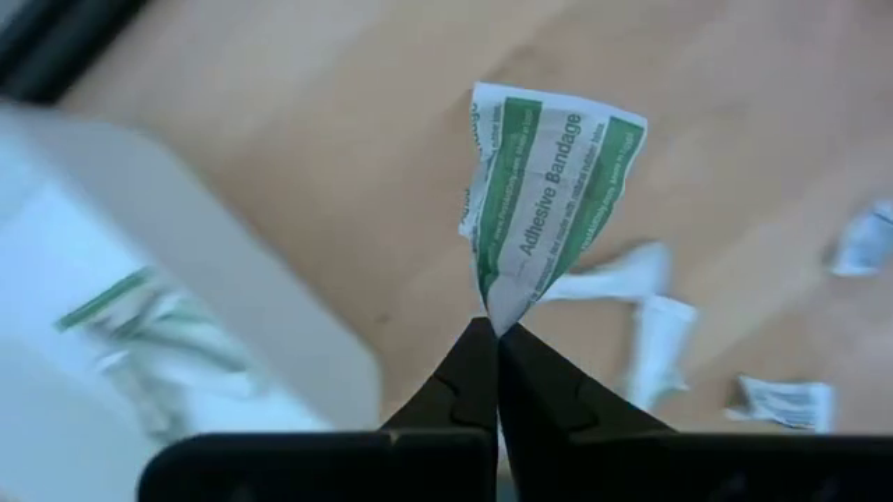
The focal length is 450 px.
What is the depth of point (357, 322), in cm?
23.4
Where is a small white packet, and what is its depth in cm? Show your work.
Pixel: (796, 405)
Opposite edges: (744, 395), (832, 409)
Size in pixels = √((832 - 744)² + (409 - 395)²) = 89 px
Physical size ≈ 4.4 cm
Depth = focal length · physical size / size in pixels = 450 · 4.4 / 89 = 22.2 cm
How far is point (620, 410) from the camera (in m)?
0.063
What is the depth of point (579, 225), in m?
0.096
